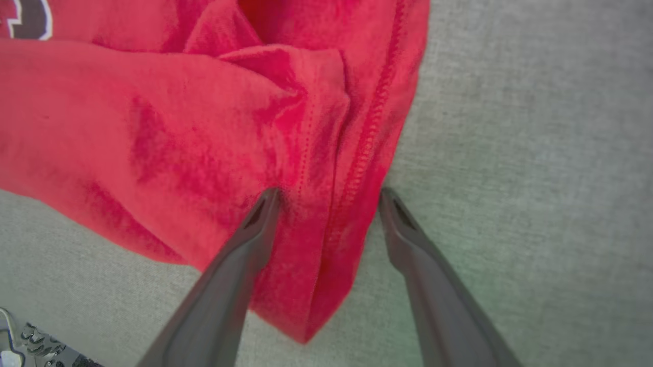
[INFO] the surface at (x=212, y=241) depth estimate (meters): 0.109
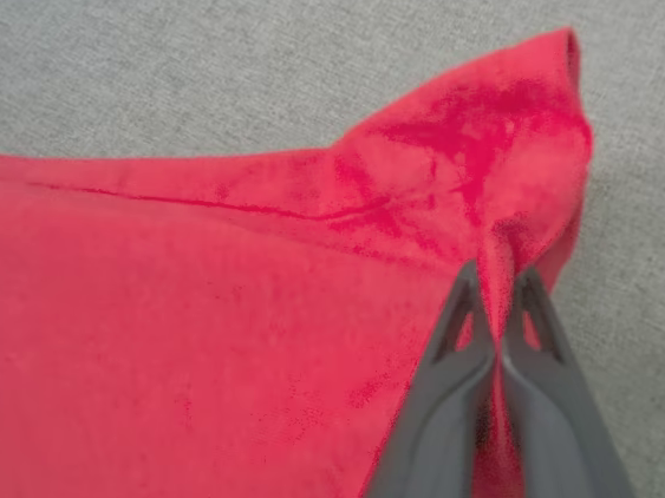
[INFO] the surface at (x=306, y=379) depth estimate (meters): 0.160
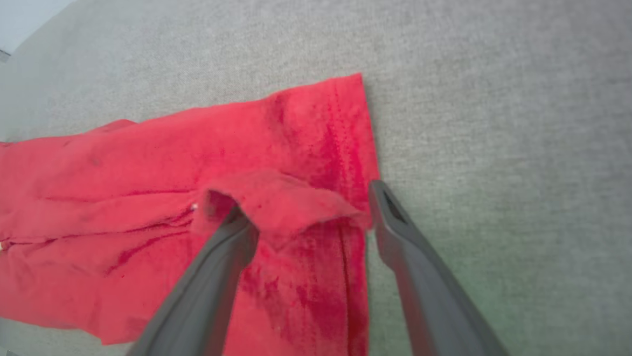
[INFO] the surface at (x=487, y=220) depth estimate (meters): 0.104
